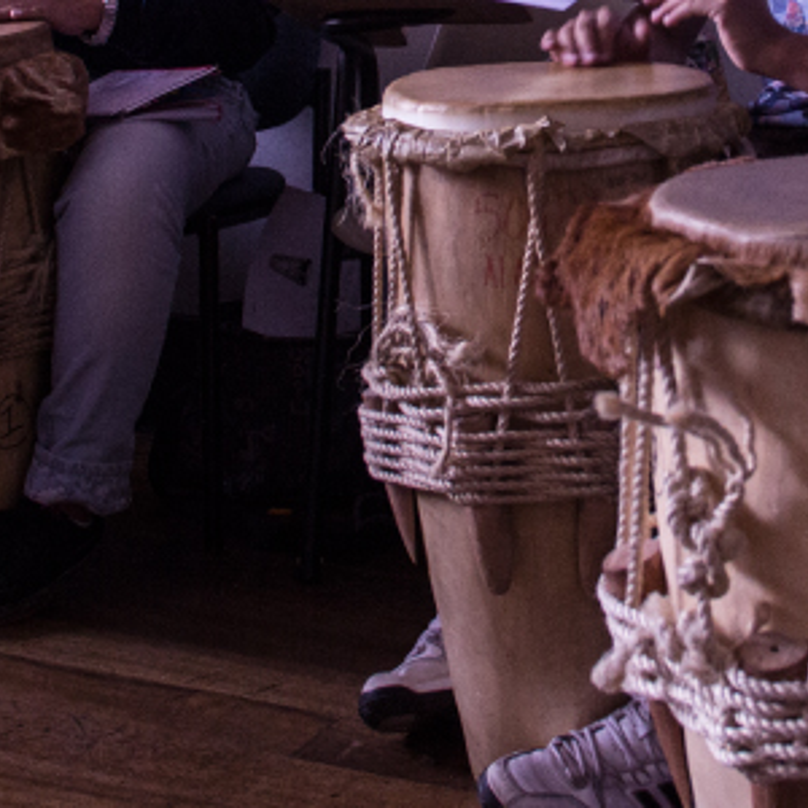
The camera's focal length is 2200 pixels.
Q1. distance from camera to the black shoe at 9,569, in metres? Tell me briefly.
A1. The distance from the camera to the black shoe at 9,569 is 2.487m.

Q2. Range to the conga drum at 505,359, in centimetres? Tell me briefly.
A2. Along the camera's viewing axis, the conga drum at 505,359 is 191.6cm out.

